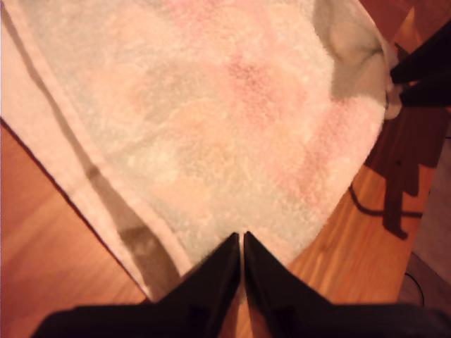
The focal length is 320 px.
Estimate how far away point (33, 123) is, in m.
0.129
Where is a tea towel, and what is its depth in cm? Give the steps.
Position in the image: (232, 120)
Endpoints: (30, 150), (370, 150)
Size in pixels = 370 - 30 = 340 px
Actual size: about 16.8 cm
Distance = focal length * actual size / size in pixels = 320 * 16.8 / 340 = 15.8 cm
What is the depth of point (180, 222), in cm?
13.4
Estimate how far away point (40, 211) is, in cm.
12.7
